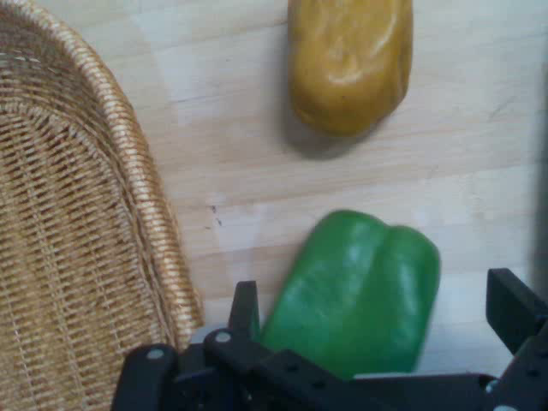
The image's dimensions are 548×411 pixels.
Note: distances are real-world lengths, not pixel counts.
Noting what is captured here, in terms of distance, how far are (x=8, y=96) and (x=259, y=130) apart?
150 millimetres

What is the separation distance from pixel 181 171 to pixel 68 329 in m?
0.109

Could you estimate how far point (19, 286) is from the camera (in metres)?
0.302

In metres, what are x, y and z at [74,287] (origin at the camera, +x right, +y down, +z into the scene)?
(-0.114, 0.047, 0.296)

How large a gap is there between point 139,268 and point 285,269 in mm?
81

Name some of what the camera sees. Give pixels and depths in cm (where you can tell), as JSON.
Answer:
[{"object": "wicker basket", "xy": [77, 240], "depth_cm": 29.7}, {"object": "green pepper", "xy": [355, 294]}, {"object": "yellow-brown potato", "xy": [349, 60], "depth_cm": 22.5}]

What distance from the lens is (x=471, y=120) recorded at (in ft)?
0.873

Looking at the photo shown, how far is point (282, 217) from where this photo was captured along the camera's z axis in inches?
11.06

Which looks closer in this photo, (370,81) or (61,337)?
(370,81)

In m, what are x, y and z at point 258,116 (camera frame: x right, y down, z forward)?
(-0.009, -0.049, 0.286)

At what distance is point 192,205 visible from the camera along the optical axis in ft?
0.954

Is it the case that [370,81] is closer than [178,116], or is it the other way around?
[370,81]

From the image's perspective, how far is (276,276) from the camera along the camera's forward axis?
0.280 metres

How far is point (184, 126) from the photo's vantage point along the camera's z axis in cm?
29.4

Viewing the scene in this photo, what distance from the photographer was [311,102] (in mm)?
234

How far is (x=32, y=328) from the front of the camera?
299mm

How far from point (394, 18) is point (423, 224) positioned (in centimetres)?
10.4
